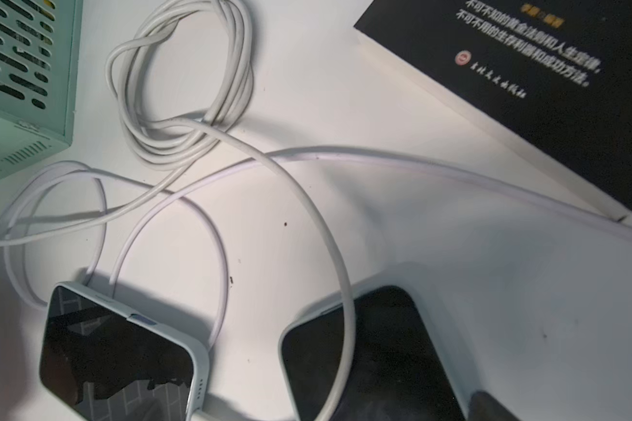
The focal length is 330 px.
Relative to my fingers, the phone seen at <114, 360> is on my left.
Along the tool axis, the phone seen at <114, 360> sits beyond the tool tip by 8.2cm.
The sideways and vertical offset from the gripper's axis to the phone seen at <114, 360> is 12.2cm left and 7.6cm down.
